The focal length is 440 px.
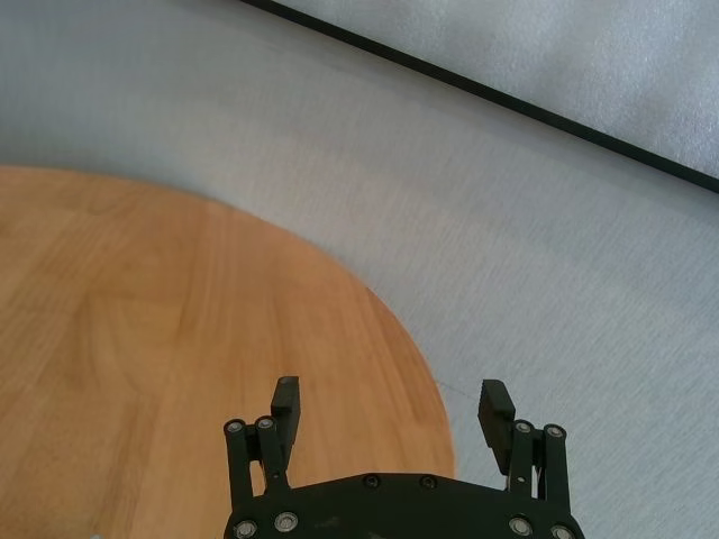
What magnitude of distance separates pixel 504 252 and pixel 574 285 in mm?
89

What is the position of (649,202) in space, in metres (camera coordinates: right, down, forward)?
(0.302, -0.072, 0.456)

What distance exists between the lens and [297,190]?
22.15 inches

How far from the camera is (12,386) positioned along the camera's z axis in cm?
27.2

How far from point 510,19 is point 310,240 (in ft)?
1.091

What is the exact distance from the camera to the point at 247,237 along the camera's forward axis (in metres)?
0.535

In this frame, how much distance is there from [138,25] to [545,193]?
1.706ft

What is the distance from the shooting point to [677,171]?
0.420 meters

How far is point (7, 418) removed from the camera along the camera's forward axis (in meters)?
0.255

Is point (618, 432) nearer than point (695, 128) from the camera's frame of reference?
No

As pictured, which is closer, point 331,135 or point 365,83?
point 365,83

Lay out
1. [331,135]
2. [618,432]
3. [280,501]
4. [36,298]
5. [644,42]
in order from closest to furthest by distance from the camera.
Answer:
1. [280,501]
2. [36,298]
3. [644,42]
4. [331,135]
5. [618,432]

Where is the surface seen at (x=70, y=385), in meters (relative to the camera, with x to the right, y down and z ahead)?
(-0.189, 0.074, 0.286)

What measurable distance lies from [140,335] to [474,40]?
40.0 centimetres

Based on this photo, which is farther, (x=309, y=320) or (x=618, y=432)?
(x=618, y=432)

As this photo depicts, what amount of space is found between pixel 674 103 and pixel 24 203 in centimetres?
63.1

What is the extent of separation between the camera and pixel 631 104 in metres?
0.410

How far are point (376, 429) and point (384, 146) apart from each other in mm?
315

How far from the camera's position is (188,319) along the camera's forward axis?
0.378 metres

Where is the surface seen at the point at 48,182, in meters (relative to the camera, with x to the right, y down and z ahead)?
(-0.345, -0.100, 0.488)

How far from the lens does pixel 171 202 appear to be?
54.5 cm

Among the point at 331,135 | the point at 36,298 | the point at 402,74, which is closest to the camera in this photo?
the point at 36,298

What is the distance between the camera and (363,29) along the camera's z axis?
44.9 centimetres
